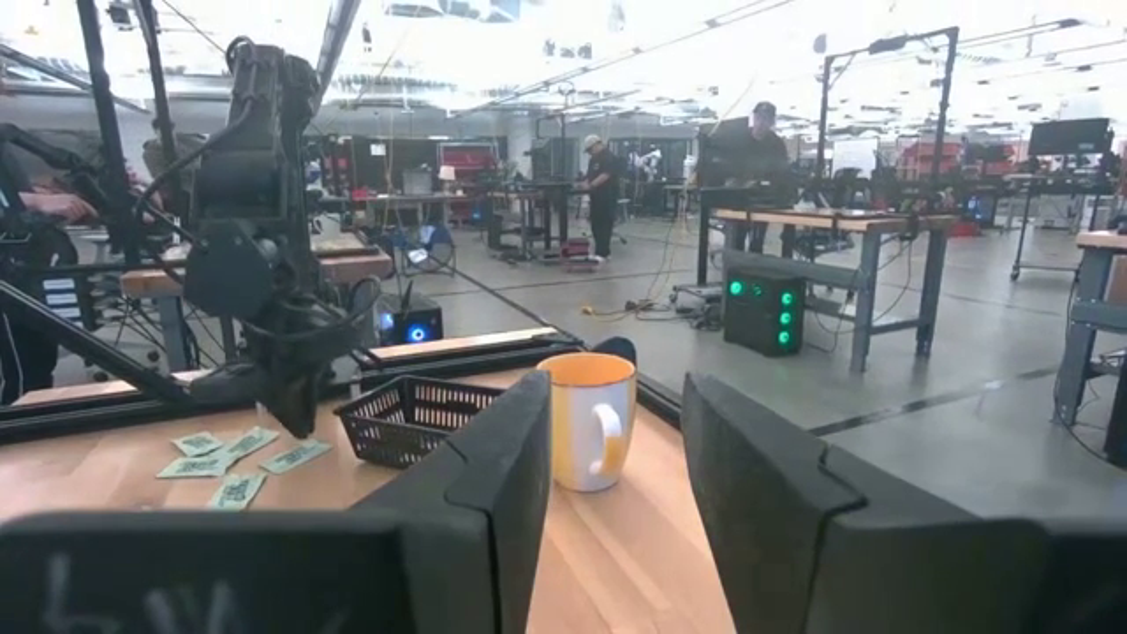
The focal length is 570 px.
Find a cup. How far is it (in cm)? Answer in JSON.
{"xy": [596, 430], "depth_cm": 46.4}
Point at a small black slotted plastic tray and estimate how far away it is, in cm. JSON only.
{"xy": [419, 411], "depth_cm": 62.9}
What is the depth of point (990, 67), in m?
4.549
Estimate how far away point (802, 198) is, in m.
3.385
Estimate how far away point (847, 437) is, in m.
2.307
